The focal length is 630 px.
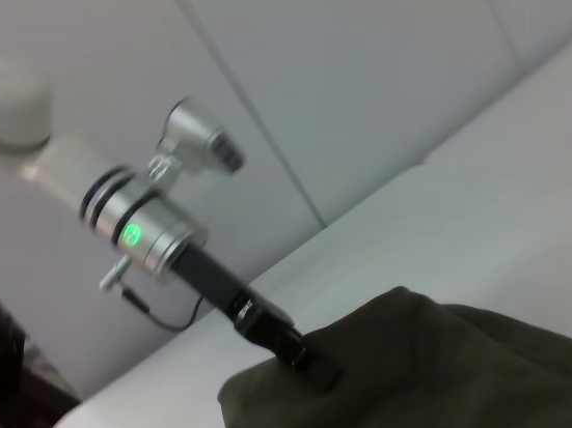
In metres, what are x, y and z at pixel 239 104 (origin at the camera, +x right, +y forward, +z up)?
(-0.061, 0.828, 0.145)

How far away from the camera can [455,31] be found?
90.4cm

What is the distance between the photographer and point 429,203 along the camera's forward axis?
0.743 m

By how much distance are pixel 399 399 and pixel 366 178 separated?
48.2cm

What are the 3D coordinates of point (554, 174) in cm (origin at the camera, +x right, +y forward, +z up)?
(27.0, 63.7, 4.0)

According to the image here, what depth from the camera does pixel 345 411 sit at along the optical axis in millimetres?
451

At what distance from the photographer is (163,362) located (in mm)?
764

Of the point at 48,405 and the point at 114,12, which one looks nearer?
the point at 114,12

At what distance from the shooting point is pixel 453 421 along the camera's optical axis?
40.9 centimetres

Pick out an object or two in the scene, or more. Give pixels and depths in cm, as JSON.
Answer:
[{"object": "shirt", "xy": [437, 392], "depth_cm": 43.7}]

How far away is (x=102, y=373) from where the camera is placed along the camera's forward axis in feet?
2.694

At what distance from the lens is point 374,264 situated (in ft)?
2.251

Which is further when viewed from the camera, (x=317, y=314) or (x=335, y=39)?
(x=335, y=39)

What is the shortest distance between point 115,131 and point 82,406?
1.130 ft

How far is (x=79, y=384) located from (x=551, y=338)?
1.976 feet

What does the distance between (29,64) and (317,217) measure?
0.410 m

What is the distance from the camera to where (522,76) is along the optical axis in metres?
0.945

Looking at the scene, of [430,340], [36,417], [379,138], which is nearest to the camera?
[430,340]
